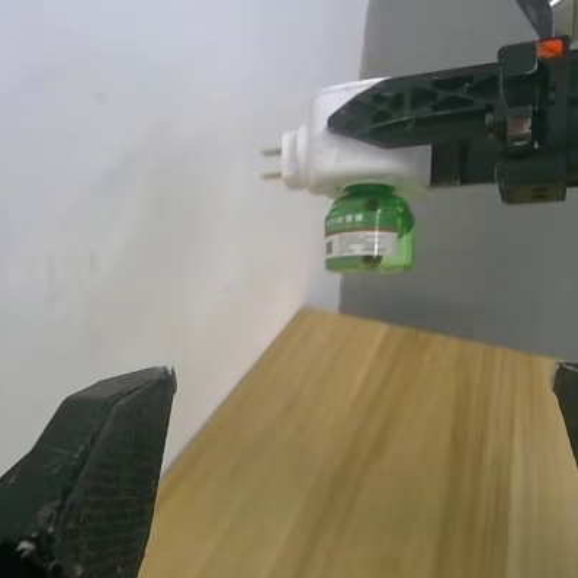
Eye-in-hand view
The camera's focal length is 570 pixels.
**Question:** Does the green liquid bottle at (369, 221) surpass 70 millimeters in width?
A) Yes B) No
**Answer:** B) No

